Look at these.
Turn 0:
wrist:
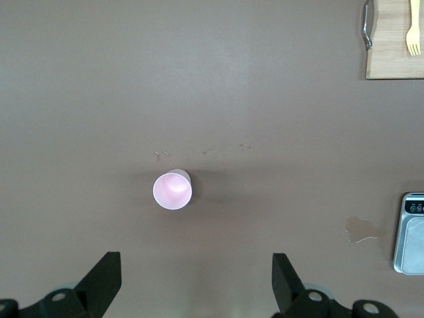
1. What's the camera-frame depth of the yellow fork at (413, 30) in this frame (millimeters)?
About 521 millimeters.
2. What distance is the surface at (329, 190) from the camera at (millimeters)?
About 597 millimeters.
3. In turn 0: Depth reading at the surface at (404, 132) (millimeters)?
About 571 millimeters.
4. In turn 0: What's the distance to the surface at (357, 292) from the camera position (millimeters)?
About 650 millimeters.
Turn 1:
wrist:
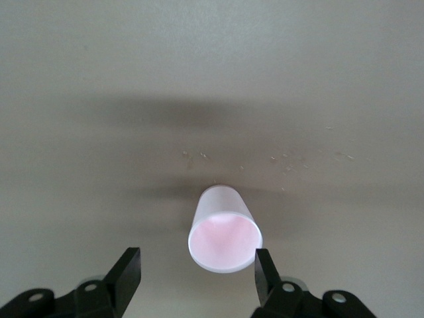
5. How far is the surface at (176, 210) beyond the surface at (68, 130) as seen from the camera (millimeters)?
About 46 millimeters.
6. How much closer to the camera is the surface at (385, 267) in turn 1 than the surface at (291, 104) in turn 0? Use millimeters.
157 millimeters.
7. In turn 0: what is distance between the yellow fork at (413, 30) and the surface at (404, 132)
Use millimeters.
About 209 millimeters.
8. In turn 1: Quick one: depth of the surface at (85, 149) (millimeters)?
About 305 millimeters.
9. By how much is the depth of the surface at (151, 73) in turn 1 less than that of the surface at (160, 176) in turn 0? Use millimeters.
306 millimeters.
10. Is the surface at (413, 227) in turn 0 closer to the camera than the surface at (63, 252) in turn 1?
No.
